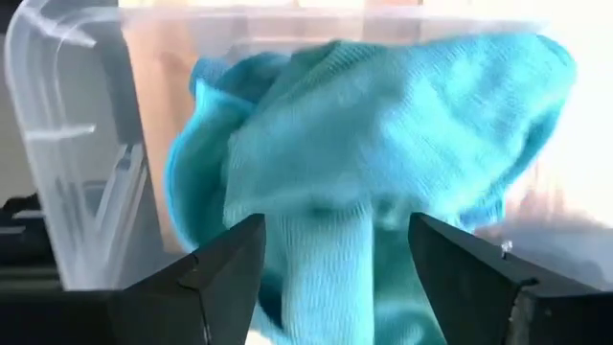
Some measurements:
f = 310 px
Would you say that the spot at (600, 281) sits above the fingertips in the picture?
No.

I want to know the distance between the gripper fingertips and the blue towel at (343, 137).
It measures 4.0 cm.

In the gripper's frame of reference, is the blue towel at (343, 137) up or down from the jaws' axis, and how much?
Go 2.3 cm up.

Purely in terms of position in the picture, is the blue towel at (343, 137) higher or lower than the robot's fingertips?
The blue towel at (343, 137) is higher in the picture.

